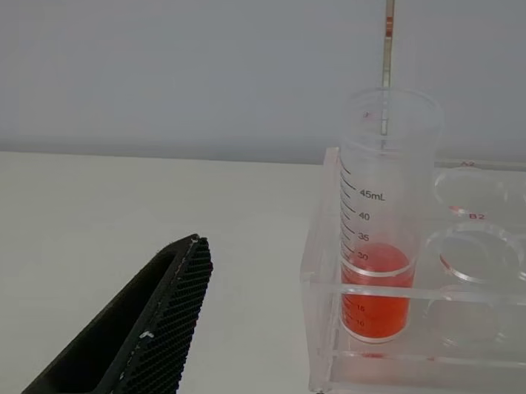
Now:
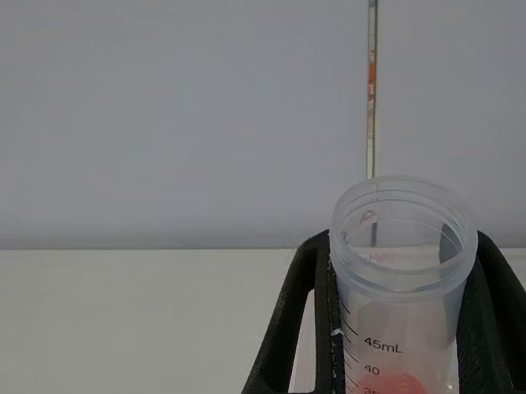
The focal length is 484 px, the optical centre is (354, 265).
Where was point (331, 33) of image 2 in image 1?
out of view
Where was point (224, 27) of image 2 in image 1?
out of view
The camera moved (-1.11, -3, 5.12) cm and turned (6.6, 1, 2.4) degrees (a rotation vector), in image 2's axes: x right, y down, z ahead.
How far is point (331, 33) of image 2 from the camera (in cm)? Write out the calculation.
In image 1: out of view, so can't triangulate
Depth by eye ≈ 22.6 cm
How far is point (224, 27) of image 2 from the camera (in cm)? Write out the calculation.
In image 1: out of view, so can't triangulate
Depth by eye ≈ 22.3 cm
